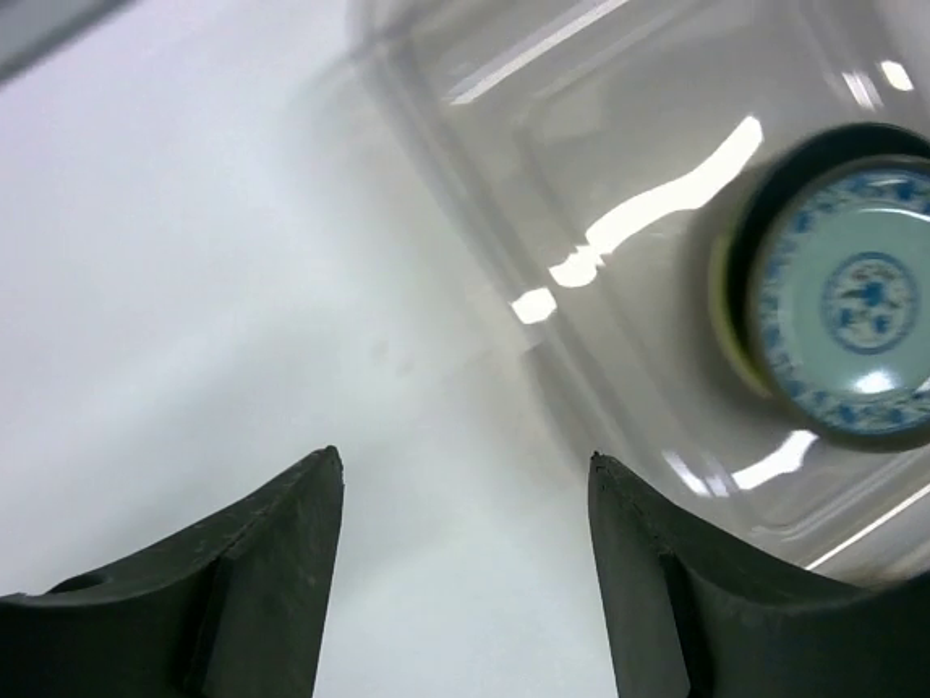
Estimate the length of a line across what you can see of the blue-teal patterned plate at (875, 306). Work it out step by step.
True size ≈ 14.8 cm
Opposite edges: (874, 449), (880, 158)
Size in the image = √((880 − 874)² + (449 − 158)²) = 291 px
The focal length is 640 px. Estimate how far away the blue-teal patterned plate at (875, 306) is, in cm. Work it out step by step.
Distance from the camera = focal length × true size / size in the image = 640 × 14.8 / 291 = 32.5 cm
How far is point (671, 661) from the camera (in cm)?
8.3
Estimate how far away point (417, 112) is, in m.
0.34
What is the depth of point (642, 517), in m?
0.10
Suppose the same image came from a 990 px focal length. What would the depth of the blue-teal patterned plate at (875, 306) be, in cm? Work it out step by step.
Distance from the camera = focal length × true size / size in the image = 990 × 14.8 / 291 = 50.4 cm
